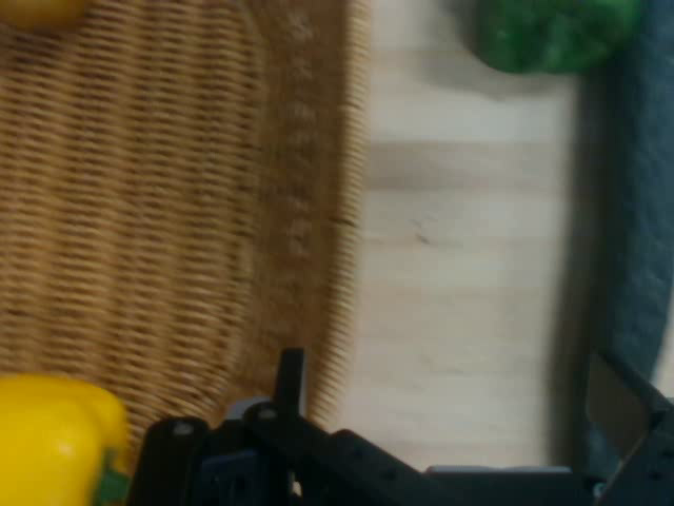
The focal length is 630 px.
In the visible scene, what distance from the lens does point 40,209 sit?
30.2cm

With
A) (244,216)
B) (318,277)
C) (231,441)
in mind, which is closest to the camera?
(231,441)

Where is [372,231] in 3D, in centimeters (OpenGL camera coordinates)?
(1.7, 1.0, -31.2)

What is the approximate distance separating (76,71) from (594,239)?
0.863ft

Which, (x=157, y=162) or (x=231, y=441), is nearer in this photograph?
(x=231, y=441)

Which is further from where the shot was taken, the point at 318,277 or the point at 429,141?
the point at 429,141

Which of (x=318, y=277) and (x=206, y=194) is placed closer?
(x=318, y=277)

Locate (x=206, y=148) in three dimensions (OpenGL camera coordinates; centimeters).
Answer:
(-6.3, 5.0, -30.7)

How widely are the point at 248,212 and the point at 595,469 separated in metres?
0.20

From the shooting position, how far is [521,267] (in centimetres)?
31.2

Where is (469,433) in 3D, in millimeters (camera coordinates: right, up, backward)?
(62, -86, -302)

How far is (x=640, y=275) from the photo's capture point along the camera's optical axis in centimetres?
28.8

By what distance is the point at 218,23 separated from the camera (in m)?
0.31

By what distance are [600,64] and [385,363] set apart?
0.18m

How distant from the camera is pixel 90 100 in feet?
1.01

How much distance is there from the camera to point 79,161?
304 mm

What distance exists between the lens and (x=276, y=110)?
0.31m

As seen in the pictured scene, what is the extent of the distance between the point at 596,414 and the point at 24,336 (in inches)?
9.75

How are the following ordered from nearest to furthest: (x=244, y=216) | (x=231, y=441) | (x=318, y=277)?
(x=231, y=441)
(x=318, y=277)
(x=244, y=216)

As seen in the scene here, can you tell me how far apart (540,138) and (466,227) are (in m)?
0.06

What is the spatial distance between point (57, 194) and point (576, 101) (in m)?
0.26

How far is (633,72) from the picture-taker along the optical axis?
29.4 cm

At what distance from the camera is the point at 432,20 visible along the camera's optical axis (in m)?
0.33
